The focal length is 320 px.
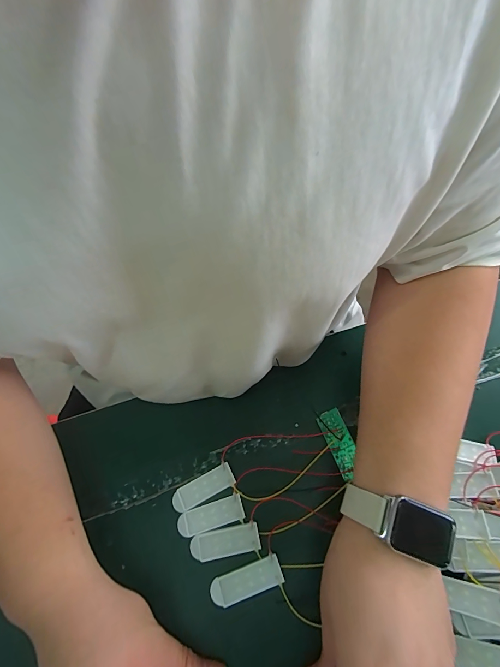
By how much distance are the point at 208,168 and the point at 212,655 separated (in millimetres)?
322

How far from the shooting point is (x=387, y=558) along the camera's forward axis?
194 millimetres

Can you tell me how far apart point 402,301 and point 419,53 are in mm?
167

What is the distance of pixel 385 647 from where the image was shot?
17.3cm

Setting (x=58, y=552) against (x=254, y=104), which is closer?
(x=254, y=104)

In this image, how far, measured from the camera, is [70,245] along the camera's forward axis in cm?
16.0

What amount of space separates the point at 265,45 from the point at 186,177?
2.10 inches

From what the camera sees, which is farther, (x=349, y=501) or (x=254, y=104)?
(x=349, y=501)

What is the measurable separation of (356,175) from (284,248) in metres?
0.044

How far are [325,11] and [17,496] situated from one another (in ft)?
1.114

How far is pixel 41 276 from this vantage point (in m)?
0.170

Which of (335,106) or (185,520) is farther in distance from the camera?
(185,520)

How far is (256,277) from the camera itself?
0.173m

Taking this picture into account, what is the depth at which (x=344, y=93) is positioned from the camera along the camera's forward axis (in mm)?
120

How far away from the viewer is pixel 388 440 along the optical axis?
220 millimetres

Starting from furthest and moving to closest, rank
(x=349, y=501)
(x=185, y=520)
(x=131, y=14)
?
(x=185, y=520), (x=349, y=501), (x=131, y=14)

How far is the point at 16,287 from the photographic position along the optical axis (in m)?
0.174

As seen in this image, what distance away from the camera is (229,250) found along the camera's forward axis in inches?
6.35

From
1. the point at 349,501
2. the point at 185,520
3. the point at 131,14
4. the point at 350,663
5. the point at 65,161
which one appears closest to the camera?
the point at 131,14

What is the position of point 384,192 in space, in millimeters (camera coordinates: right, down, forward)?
(63, -66, 152)

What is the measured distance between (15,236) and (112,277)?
0.047 meters

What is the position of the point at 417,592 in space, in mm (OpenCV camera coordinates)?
(99, 153, 190)

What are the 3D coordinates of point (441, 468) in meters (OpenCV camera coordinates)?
(0.127, 0.089, 0.212)
